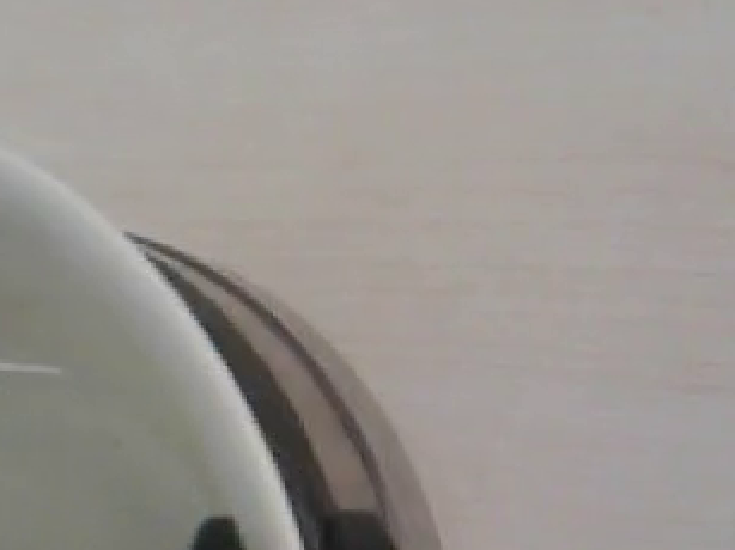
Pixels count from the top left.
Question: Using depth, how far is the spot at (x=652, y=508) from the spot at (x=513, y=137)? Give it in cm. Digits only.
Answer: 7.6

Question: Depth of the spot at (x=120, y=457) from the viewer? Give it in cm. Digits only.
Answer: 14.7

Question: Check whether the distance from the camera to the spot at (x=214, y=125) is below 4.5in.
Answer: Nope.

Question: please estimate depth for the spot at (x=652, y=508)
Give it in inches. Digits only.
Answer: 8.5

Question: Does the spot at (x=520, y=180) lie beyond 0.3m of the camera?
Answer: Nope.

